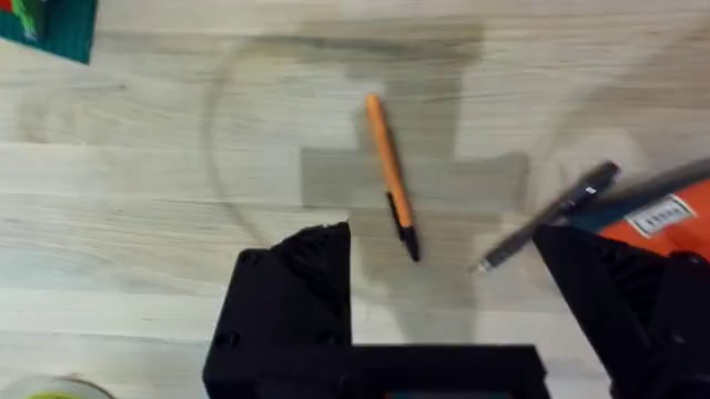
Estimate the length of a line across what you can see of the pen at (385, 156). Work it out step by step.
Physical span ≈ 14.6 cm
Opposite edges: (368, 93), (415, 261)
Span in the image = √((415 - 368)² + (261 - 93)²) = 174 px
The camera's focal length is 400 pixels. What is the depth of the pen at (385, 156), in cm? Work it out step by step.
Distance = focal length × physical span / span in the image = 400 × 14.6 / 174 = 33.6 cm
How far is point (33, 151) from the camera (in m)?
0.35
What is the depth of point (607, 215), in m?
0.32
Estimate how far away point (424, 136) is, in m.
0.33
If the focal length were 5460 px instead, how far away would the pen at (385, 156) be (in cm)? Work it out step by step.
Distance = focal length × physical span / span in the image = 5460 × 14.6 / 174 = 458.1 cm
